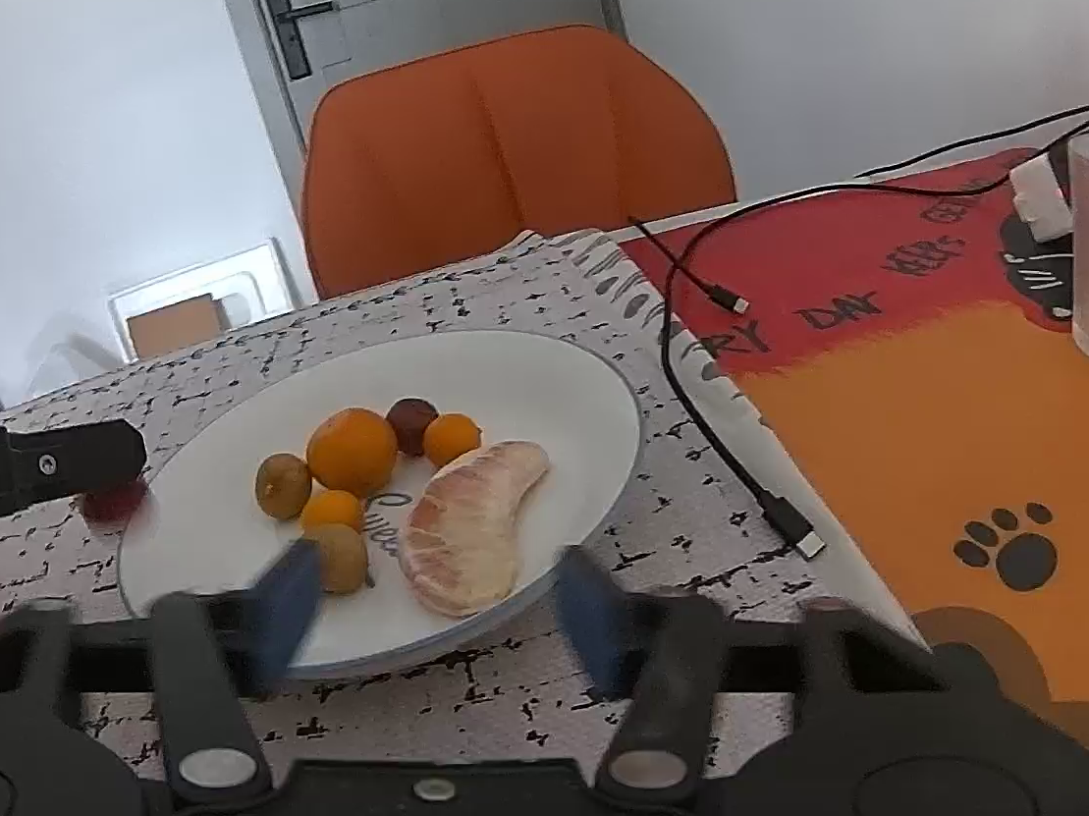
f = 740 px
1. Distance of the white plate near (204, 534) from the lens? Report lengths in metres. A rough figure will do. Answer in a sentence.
The camera sees the white plate near (204, 534) at a depth of 0.30 m.
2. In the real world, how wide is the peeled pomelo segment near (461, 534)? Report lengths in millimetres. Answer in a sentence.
Side to side, the width of the peeled pomelo segment near (461, 534) is about 38 mm.
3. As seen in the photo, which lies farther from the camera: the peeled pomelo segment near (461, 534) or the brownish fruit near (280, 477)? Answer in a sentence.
Of the two, the peeled pomelo segment near (461, 534) and the brownish fruit near (280, 477), the farther is the brownish fruit.
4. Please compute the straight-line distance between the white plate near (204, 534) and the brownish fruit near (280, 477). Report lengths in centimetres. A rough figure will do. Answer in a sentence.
The direct distance between the white plate near (204, 534) and the brownish fruit near (280, 477) works out to 4 cm.
